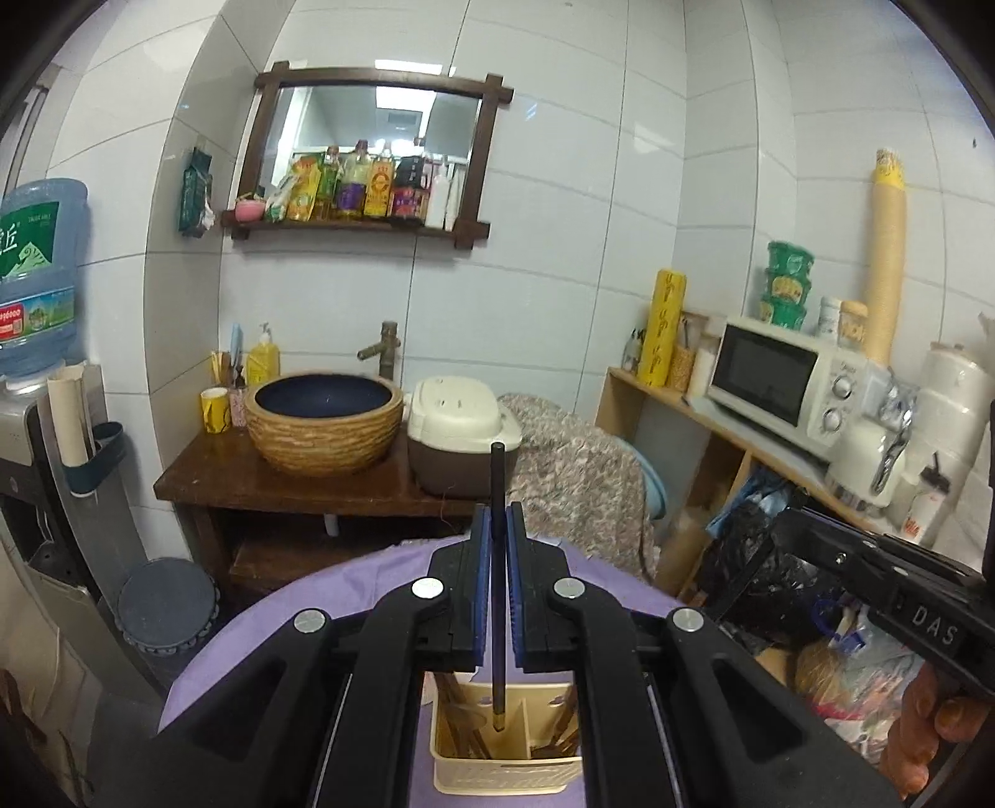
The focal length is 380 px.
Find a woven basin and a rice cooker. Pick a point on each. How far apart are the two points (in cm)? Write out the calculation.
Woven basin: pixel (316, 424), depth: about 66.2 cm
Rice cooker: pixel (454, 419), depth: about 68.6 cm
Offset in the image plane: about 26.4 cm
Depth offset = 68.6 - 66.2 = 2.4 cm
Total distance = sqrt(offset in the image plane^2 + depth offset^2) = sqrt(26.4^2 + 2.4^2) = 26.5 cm
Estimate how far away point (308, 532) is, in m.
0.94
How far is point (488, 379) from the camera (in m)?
1.19
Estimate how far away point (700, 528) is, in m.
1.00
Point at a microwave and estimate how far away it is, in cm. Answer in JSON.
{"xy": [800, 385], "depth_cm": 66.2}
